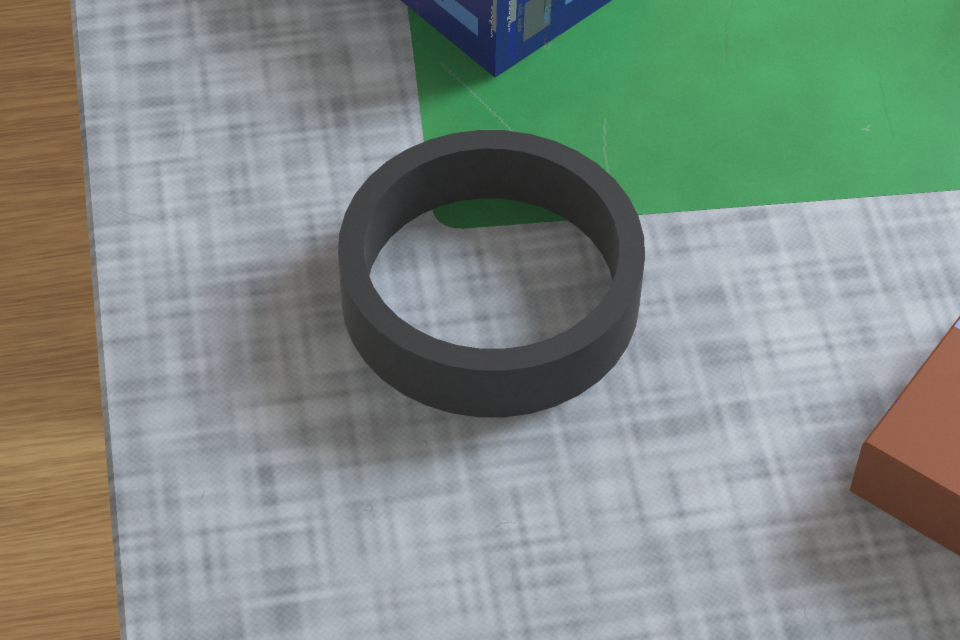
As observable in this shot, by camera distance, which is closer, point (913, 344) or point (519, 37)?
point (913, 344)

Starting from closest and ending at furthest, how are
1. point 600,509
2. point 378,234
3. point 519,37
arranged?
point 600,509, point 378,234, point 519,37

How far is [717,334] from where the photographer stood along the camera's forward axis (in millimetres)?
656

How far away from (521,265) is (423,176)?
4.1 centimetres

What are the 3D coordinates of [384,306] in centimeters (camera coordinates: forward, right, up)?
(63.0, -2.8, 0.4)

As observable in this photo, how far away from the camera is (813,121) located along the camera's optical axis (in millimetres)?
707

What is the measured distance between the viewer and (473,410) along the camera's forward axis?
2.080 ft

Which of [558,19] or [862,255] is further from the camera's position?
[558,19]

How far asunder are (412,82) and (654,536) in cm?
18.7

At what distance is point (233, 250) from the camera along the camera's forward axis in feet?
2.208

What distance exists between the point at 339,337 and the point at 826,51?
0.198 meters

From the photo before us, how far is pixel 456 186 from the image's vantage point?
2.228 feet

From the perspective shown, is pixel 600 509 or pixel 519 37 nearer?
pixel 600 509

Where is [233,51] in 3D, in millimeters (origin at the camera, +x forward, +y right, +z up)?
(723, -82, 90)

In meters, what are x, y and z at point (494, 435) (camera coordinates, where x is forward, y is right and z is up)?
(0.633, 0.004, -0.034)

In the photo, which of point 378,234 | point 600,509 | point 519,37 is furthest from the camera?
point 519,37

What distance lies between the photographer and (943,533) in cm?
60.7

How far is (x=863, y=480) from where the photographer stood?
0.614 meters

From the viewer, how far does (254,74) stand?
717mm

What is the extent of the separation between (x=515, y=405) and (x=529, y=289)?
0.156 ft

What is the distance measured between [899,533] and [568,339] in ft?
0.357

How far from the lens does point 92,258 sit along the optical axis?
26.47 inches
